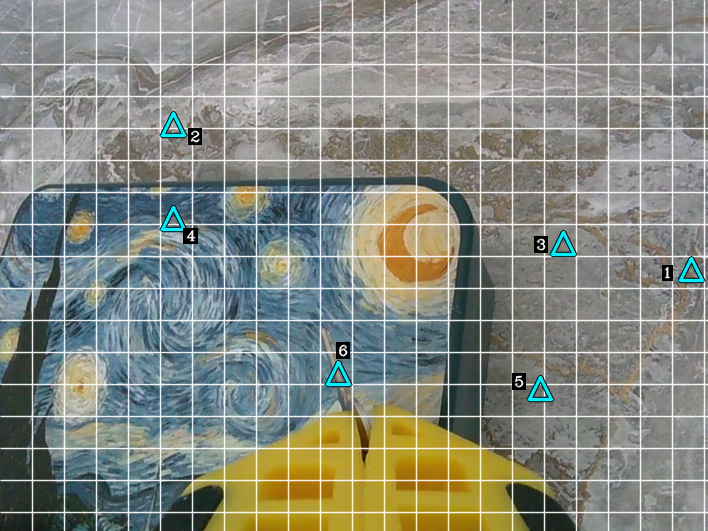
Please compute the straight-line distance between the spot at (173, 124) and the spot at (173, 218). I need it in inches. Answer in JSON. {"answer_in": 6}
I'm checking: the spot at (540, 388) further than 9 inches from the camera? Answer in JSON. {"answer": false}
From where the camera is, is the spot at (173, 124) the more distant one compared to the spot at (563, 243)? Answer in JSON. {"answer": true}
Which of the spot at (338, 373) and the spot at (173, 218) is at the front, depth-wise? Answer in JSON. {"answer": "spot at (338, 373)"}
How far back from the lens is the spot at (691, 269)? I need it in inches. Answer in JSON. {"answer_in": 6}
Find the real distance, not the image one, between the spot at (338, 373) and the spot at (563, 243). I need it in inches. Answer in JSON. {"answer_in": 4}
